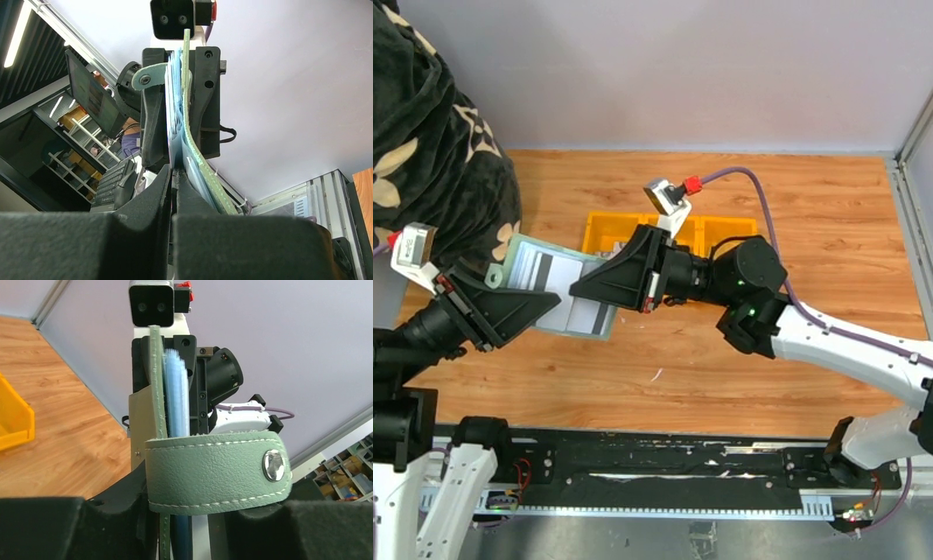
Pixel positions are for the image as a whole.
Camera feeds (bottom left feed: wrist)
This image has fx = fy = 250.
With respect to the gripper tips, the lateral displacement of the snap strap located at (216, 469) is 0.9 cm to the right.
